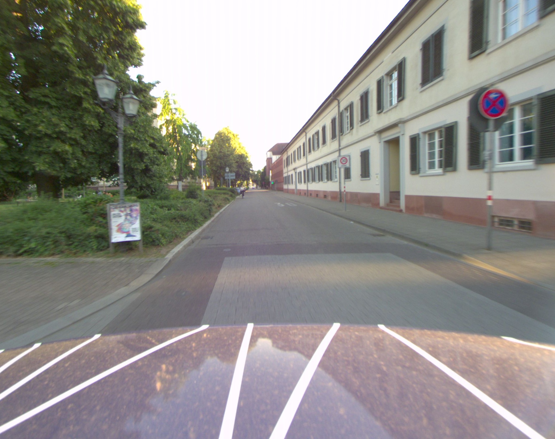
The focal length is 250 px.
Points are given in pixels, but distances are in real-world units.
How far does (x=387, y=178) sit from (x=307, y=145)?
59.3 feet

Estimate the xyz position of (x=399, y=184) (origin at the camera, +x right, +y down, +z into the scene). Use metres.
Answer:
(6.16, -1.84, 13.69)

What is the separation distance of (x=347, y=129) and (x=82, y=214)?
16.9 metres

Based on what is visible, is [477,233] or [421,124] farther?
[421,124]

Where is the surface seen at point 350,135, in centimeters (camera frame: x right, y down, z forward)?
(486, -576, 1747)

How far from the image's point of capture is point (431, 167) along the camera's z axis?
420 inches

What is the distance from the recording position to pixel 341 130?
18646mm

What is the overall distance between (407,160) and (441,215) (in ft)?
9.49

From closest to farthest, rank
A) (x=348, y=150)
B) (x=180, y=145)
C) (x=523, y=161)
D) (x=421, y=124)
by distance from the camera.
(x=523, y=161)
(x=421, y=124)
(x=348, y=150)
(x=180, y=145)

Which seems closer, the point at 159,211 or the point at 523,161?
the point at 523,161

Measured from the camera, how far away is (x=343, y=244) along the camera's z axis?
7598 millimetres

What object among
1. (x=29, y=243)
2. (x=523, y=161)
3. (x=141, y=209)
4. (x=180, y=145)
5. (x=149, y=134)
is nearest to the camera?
(x=29, y=243)

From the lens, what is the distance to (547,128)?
620cm

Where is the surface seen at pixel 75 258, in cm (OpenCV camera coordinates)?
(-476, 93, 563)

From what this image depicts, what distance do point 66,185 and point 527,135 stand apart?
18.4 meters

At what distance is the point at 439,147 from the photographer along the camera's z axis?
11542 mm

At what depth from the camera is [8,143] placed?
8.93 metres

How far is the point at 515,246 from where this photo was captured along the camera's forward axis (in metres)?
6.48

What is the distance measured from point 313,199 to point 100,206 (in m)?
19.8

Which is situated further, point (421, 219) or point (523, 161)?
point (421, 219)

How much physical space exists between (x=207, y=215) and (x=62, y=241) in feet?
21.9

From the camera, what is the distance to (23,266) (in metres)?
5.16

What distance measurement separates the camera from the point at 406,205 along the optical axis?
11784 millimetres
